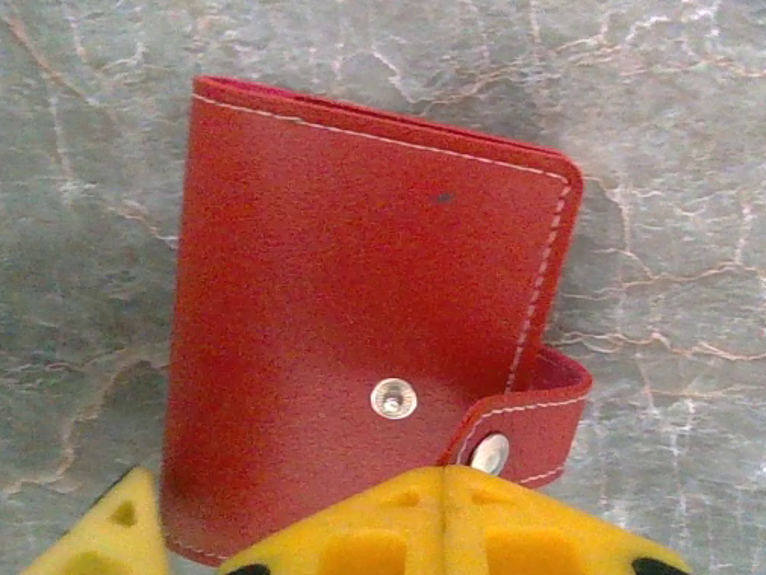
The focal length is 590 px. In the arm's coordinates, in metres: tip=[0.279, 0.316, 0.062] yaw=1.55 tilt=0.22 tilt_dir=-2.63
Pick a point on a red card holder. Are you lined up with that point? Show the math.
Red card holder: at (365, 245)
Going straight down, the gripper lands at: (457, 424)
Offset right in the picture ≈ -0.016 m
Offset up in the picture ≈ 0.035 m
Picture right, in the arm's axes = (cos(yaw), sin(yaw)) = (cos(1.55), sin(1.55)) = (0.021, 1.000)
Picture up, in the arm's axes = (-sin(yaw), cos(yaw)) = (-1.000, 0.021)
Move = offset right × picture right + offset up × picture up = -0.016 × (0.021, 1.000) + 0.035 × (-1.000, 0.021) = (-0.035, -0.015) m
New position = tip + move = (0.279, 0.316) + (-0.035, -0.015) = (0.244, 0.301) m
Length of the move = √((-0.035)² + (-0.015)²) = 0.038 m
Lined up (within 0.02 m)? 0.038 ≥ 0.02, so no
